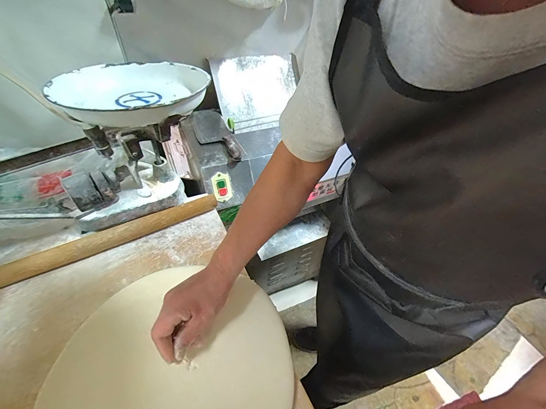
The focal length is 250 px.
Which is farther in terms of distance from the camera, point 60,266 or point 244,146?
point 244,146

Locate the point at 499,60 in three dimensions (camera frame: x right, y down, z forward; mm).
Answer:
(118, -75, 129)

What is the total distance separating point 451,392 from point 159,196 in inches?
53.69

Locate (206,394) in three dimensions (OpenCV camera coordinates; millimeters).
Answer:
(-92, 265, 343)

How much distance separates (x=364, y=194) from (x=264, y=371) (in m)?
0.296

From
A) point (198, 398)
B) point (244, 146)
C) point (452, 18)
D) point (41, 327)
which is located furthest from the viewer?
point (244, 146)

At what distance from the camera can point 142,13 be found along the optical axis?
64.9cm

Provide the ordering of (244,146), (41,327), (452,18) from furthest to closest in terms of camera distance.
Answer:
(244,146) > (41,327) > (452,18)

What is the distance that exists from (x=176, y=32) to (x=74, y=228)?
2.278 feet

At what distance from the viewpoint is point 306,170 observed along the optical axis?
40.1cm

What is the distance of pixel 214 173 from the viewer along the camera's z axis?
26.19 inches

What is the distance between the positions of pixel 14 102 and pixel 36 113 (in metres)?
0.048

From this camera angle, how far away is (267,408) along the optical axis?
0.336 m

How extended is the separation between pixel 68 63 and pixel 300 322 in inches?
50.53

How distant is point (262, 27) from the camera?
84.3 centimetres

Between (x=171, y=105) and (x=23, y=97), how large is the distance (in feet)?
1.388

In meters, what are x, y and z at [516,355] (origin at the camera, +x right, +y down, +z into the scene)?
(1.131, 0.700, 1.146)

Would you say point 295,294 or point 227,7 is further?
point 295,294

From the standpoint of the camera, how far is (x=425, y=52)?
161 mm

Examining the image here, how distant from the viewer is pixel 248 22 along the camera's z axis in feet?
3.464

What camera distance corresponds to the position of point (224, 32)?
99.9cm

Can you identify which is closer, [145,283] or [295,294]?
[145,283]

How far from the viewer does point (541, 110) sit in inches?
5.09
